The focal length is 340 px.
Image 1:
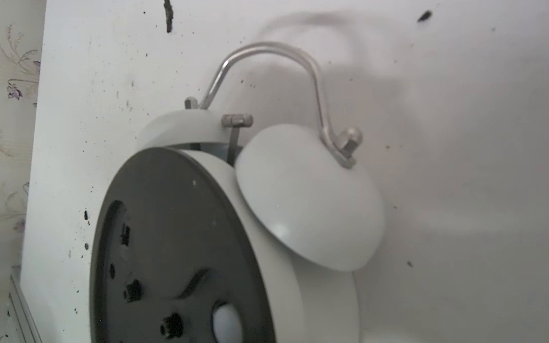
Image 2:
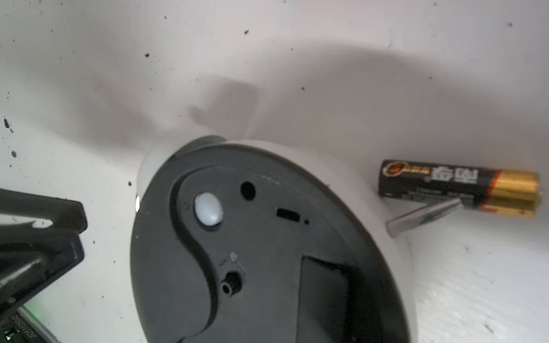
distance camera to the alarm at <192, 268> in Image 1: 4 inches
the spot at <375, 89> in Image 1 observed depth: 5 inches
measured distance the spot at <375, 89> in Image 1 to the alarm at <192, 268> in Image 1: 3 inches
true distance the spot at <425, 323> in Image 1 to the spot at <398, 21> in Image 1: 3 inches
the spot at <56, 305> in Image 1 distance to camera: 14 inches
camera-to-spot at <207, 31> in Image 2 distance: 7 inches
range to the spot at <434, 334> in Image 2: 6 inches
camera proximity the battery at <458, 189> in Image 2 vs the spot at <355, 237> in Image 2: The spot at <355, 237> in Image 2
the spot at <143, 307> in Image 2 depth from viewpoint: 6 inches
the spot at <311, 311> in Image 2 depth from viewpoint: 4 inches
